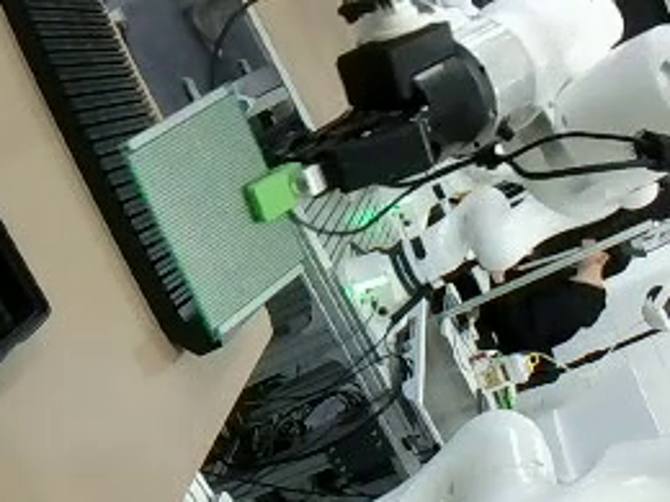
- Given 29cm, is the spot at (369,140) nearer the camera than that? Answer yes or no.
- No.
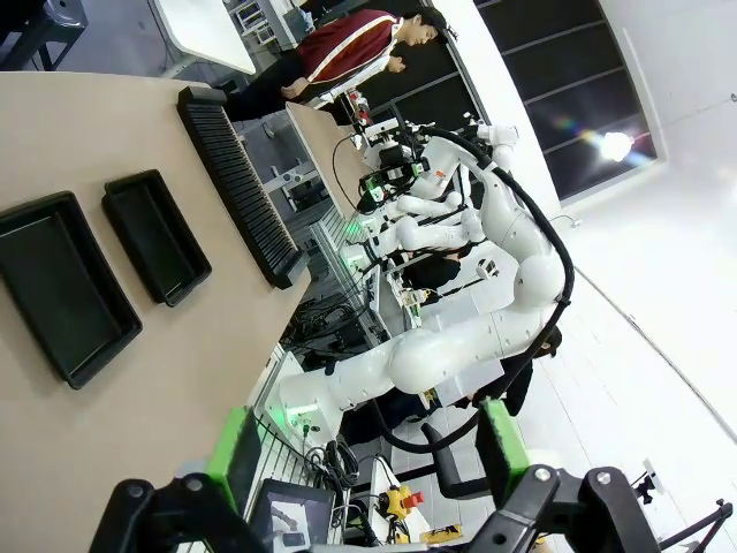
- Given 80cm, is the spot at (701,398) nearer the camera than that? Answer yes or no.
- No.
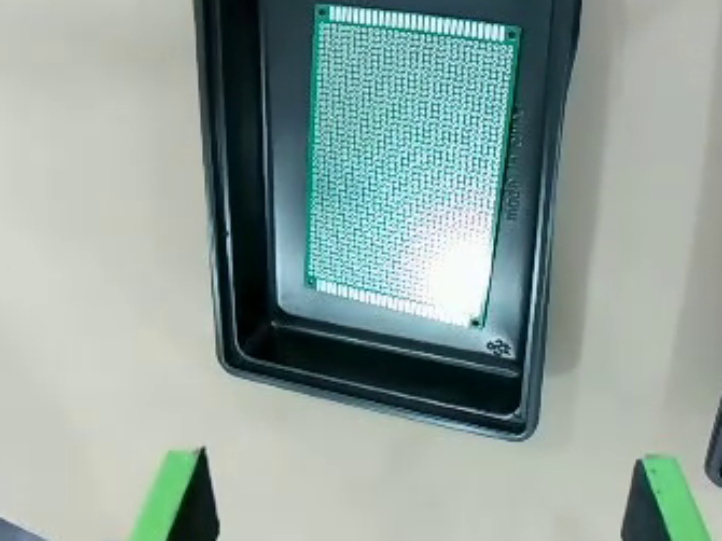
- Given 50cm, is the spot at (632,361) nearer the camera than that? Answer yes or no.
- Yes.
